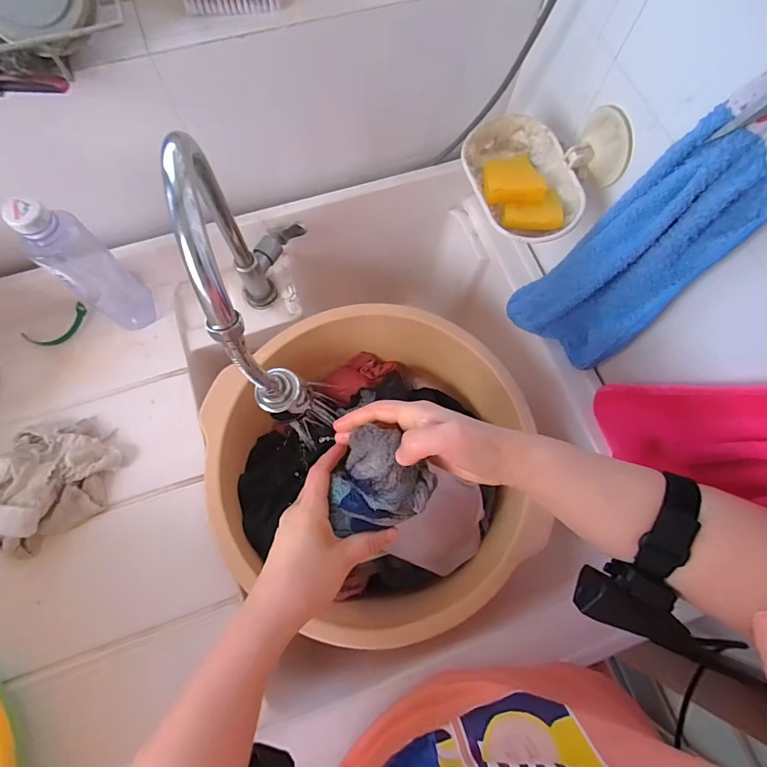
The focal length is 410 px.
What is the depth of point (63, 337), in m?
0.501
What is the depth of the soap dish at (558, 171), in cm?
39.3
